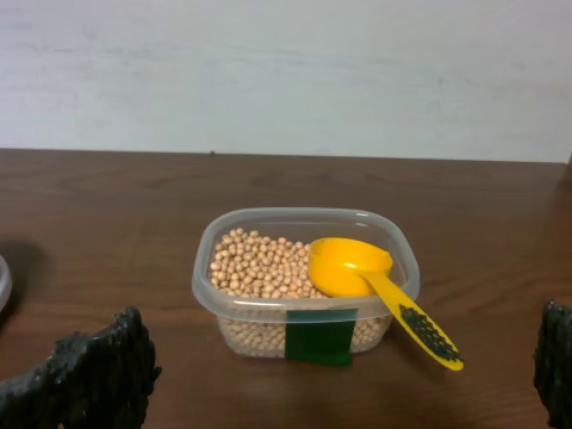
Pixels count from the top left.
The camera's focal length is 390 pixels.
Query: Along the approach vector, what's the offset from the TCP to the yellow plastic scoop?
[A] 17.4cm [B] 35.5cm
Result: A
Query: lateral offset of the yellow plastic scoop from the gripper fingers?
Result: right: 0.8cm
